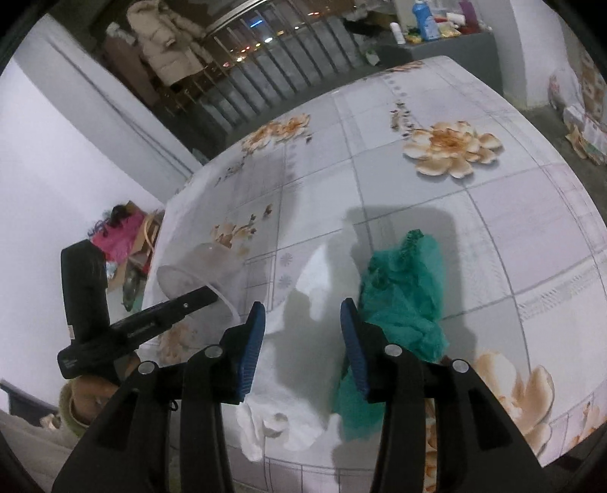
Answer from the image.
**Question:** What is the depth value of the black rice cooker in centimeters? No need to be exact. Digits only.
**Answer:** No black rice cooker in this image

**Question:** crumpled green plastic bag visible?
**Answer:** Yes

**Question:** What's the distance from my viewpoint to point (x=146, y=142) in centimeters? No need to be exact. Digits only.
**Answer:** 103

